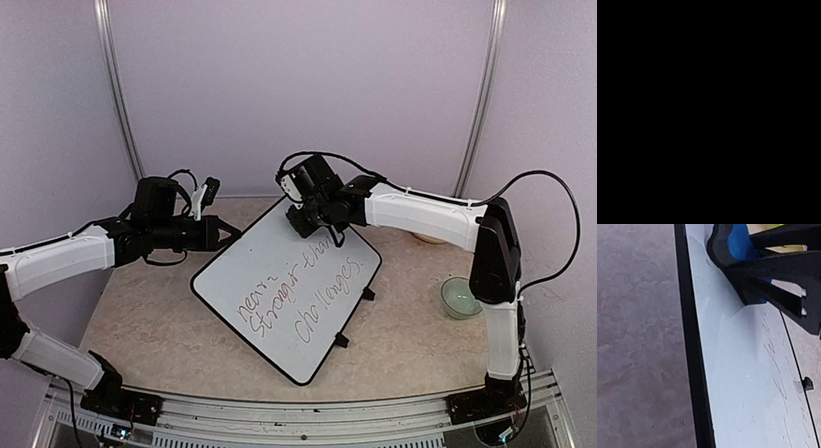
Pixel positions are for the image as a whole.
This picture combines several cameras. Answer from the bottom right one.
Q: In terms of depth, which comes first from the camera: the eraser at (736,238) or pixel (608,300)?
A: The eraser at (736,238).
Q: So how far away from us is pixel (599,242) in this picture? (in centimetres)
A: 39.7 cm.
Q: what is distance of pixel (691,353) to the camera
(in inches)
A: 4.7 in.
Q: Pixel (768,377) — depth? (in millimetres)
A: 222 mm.
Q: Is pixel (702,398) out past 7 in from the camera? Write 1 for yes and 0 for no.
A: 0
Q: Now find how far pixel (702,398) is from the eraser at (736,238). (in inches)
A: 4.9 in.
